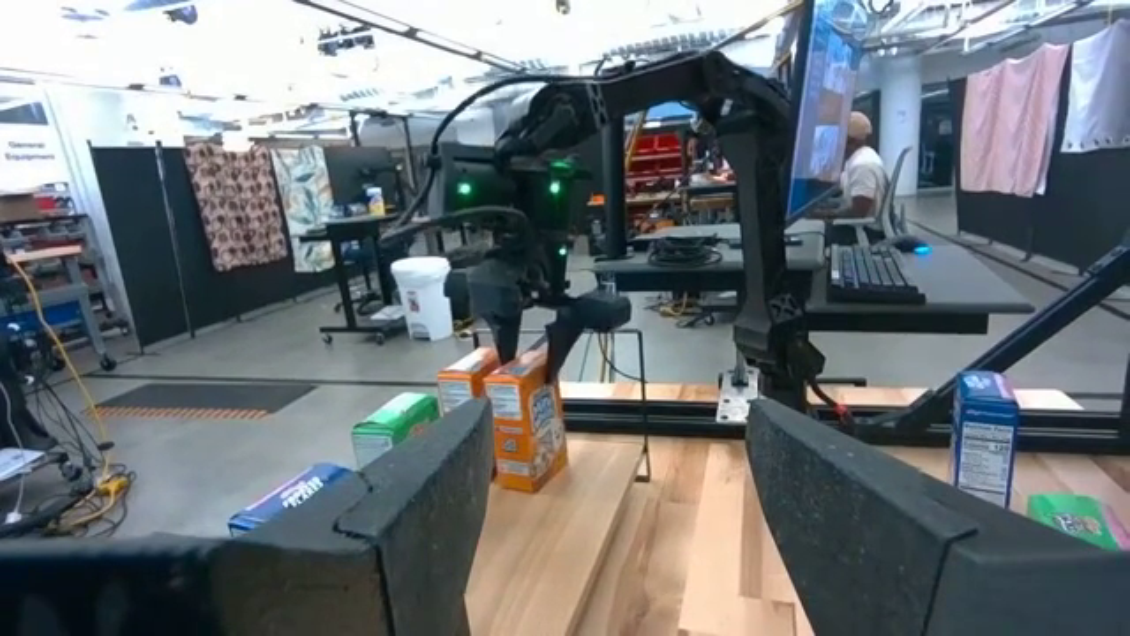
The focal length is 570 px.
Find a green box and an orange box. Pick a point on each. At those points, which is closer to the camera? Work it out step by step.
Green box: pixel (398, 421), depth ~ 47.5 cm
Orange box: pixel (461, 378), depth ~ 57.2 cm
Depths: 47.5 < 57.2
Closer to the camera: green box
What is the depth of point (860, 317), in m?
1.025
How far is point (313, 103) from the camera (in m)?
5.454
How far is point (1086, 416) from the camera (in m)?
0.651
